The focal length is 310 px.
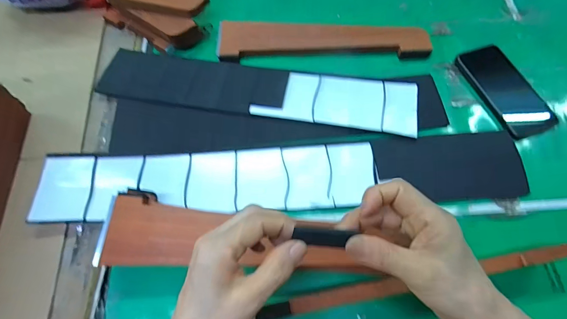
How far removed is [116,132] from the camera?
45.1 cm

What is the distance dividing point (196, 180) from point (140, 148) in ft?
0.316

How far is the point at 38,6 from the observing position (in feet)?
1.753

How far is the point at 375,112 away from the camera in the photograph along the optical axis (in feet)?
1.492

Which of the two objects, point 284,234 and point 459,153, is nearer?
point 284,234

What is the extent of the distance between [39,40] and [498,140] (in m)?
0.765

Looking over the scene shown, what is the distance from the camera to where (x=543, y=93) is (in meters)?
0.471

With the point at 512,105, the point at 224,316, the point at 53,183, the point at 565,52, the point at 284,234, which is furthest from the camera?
the point at 565,52

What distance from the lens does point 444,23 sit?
0.534 m

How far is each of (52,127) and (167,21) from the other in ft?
0.811

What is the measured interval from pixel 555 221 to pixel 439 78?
249 millimetres

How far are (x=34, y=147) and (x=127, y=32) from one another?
24.5 cm

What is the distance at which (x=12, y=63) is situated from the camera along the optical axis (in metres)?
0.496

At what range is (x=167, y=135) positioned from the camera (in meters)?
0.447

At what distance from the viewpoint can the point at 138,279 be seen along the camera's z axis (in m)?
0.384

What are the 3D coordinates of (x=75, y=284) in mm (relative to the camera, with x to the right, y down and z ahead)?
(-256, 154, 377)

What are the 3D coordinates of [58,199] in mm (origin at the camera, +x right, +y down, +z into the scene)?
(-306, 54, 417)

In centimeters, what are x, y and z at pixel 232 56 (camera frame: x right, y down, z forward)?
(-8.6, -17.2, 51.5)

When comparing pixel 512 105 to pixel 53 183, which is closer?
pixel 53 183

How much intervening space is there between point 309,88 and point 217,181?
0.653 feet

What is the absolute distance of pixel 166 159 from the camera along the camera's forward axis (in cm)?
43.7

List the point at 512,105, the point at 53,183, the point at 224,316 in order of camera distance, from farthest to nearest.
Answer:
the point at 512,105 → the point at 53,183 → the point at 224,316
